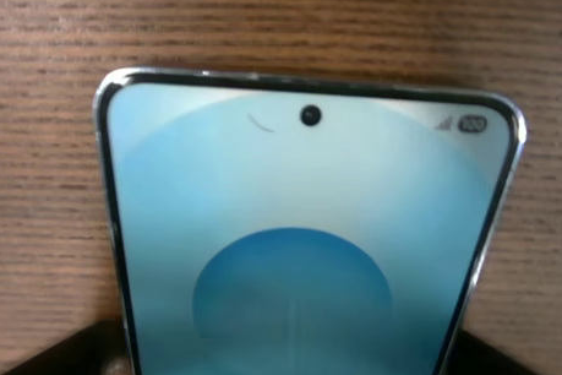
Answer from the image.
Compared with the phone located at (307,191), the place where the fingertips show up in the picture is lower.
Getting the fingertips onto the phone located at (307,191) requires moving 1 cm to the right, 4 cm up and 1 cm back.
